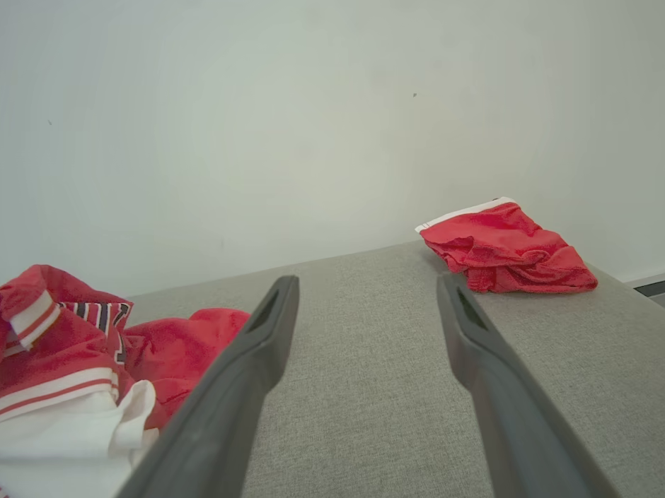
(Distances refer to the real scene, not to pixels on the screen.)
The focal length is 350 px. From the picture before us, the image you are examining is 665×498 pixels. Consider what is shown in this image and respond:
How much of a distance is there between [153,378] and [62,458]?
0.319 ft

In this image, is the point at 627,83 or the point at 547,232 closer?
the point at 547,232

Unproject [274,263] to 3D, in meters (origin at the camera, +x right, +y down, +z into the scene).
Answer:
(-0.108, 0.028, 0.680)

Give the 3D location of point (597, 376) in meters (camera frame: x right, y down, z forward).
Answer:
(0.200, 0.096, 0.228)

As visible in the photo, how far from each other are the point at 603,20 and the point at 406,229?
50.9cm

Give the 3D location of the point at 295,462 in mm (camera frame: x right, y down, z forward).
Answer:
(-24, 136, 215)

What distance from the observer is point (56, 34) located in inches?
21.89

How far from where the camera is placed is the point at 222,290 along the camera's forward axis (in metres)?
0.471

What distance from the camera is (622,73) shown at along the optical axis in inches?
23.27

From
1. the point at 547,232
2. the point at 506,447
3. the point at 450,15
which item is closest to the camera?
the point at 506,447

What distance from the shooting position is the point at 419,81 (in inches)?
23.29

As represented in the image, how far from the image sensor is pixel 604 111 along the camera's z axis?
0.611m

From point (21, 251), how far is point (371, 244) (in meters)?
0.609

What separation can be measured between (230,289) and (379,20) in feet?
1.559

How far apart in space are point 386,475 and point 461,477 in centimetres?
4.5

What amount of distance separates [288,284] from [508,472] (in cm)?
7.4

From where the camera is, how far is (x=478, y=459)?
0.628ft

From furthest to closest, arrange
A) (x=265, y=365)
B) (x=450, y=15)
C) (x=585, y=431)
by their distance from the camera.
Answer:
(x=450, y=15) → (x=585, y=431) → (x=265, y=365)

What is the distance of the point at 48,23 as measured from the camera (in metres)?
0.551

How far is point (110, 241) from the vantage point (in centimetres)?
65.0

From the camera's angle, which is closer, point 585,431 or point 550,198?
point 585,431

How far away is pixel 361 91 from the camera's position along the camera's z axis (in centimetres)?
59.4

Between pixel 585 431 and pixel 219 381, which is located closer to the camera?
pixel 219 381
